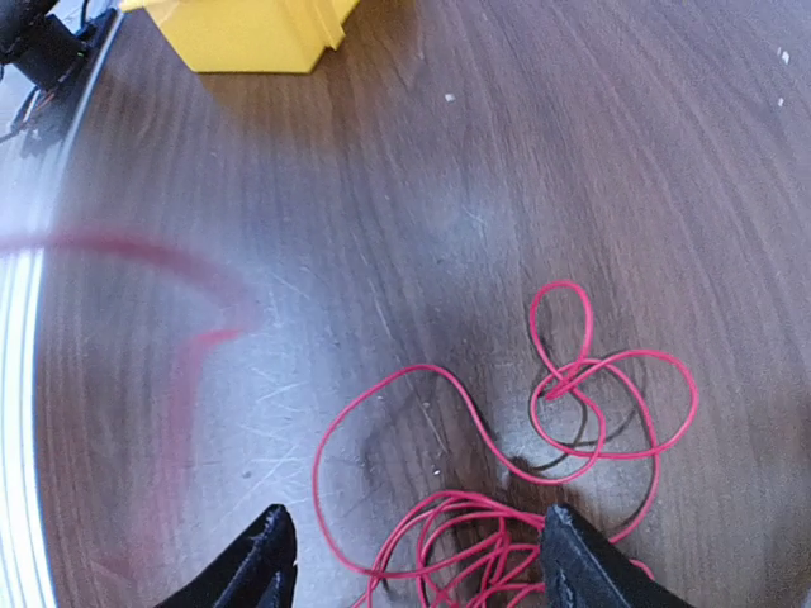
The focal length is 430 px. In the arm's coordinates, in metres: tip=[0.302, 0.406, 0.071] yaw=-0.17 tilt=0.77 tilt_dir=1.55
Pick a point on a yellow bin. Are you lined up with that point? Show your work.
Yellow bin: pixel (216, 34)
Where the gripper would land if it went straight down: (441, 502)
Gap right in the image ≈ -0.116 m
Gap up in the image ≈ 0.236 m
Image right, in the arm's axes = (cos(yaw), sin(yaw)) = (cos(-0.17), sin(-0.17)) = (0.986, -0.169)
Image up, in the arm's axes = (-sin(yaw), cos(yaw)) = (0.169, 0.986)
Move = gap right · image right + gap up · image up = -0.116 · (0.986, -0.169) + 0.236 · (0.169, 0.986) = (-0.074, 0.252) m
Target = tip + move = (0.302, 0.406) + (-0.074, 0.252) = (0.228, 0.658) m
Length of the move = √((-0.074)² + 0.252²) = 0.263 m
Lined up (within 0.02 m)? 0.263 ≥ 0.02, so no
